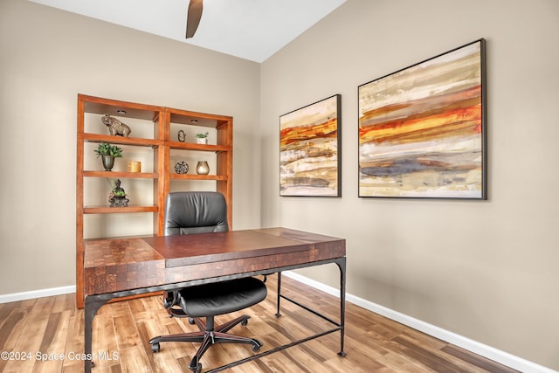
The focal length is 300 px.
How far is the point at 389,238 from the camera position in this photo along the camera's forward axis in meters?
2.57

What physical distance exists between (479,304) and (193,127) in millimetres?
3476

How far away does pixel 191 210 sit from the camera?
2338 mm

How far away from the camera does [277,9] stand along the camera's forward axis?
10.3ft

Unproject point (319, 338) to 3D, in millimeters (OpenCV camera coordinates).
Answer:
(289, 1103, 2207)

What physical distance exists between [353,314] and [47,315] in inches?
103

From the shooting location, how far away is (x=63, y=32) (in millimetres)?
3184

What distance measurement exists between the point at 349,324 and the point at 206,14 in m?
3.32

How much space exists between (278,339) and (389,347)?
2.52 feet

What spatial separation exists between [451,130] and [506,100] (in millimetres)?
340

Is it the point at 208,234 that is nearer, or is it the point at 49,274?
the point at 208,234

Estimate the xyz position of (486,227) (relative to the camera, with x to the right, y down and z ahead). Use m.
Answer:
(1.32, 0.26, 1.94)

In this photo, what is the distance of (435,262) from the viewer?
2.23m

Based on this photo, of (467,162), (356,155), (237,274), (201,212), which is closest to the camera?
(237,274)

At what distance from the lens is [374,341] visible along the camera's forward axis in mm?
2145

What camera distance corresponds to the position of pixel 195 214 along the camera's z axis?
7.73 feet

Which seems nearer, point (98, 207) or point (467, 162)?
point (467, 162)

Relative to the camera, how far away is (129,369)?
1.78 metres

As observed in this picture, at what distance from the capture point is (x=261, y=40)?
3.82m

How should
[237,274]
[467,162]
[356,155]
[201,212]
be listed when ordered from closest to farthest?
[237,274] < [467,162] < [201,212] < [356,155]

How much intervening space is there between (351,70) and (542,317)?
7.82 feet

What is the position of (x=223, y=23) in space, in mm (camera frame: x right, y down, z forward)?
(-632, -1831, 3408)

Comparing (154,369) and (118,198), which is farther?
(118,198)
